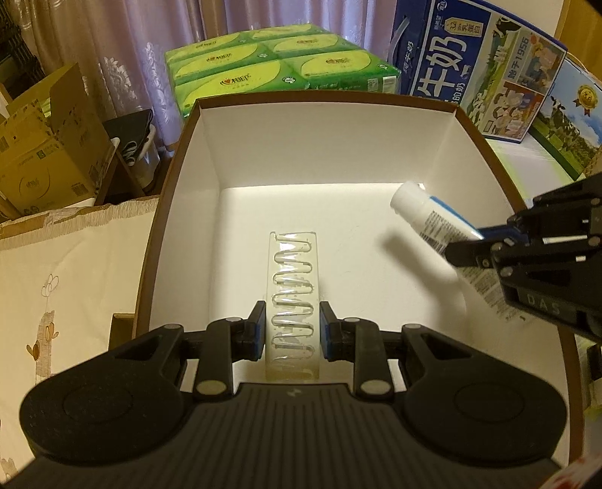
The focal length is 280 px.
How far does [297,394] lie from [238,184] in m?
0.27

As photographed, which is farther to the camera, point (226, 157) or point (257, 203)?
point (257, 203)

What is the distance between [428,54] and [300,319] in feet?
1.10

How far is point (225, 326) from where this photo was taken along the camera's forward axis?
9.7cm

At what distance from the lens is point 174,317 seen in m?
0.15

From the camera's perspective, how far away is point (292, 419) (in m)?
0.05

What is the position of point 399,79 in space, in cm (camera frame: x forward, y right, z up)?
(29.5, 13.0, 20.0)

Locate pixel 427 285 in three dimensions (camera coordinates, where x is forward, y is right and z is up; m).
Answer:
(0.245, 0.127, -0.045)

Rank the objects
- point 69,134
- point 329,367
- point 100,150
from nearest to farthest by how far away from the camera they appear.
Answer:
point 329,367, point 69,134, point 100,150

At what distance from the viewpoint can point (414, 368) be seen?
0.07 metres

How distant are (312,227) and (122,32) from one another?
133.0 centimetres

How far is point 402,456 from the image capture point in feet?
0.12

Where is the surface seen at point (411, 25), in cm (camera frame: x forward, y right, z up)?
(24.8, 14.3, 26.3)

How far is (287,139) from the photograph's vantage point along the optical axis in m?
0.25

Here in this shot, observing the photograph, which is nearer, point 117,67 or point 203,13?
point 203,13

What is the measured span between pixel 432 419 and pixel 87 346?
0.65 meters

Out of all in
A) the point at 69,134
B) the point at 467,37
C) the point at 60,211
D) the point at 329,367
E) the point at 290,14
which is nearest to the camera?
the point at 329,367

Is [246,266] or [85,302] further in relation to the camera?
[85,302]

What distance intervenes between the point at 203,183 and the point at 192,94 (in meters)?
0.10

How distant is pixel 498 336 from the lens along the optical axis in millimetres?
177

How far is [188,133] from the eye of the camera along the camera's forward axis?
0.626 feet

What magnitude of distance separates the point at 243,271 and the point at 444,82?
347 millimetres

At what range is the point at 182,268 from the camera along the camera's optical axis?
0.18 meters
